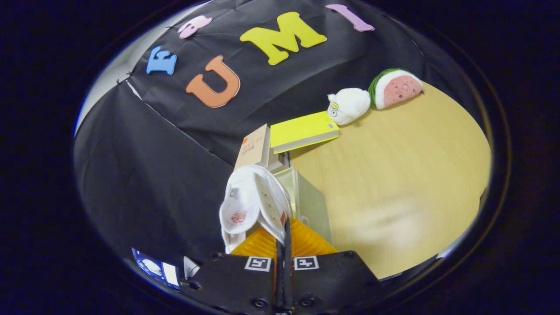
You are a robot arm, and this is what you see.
What's the range from the camera to the tan book near <256, 146>? Reply in plain English.
The distance between the lens and the tan book near <256, 146> is 56.6 centimetres.

Is the pale storage box near <310, 203> less than 70 centimetres out from the lens? (yes/no)
yes

Verify: the wooden table near <402, 175> has smaller depth from the camera than the yellow book near <304, 130>. (yes/no)
yes

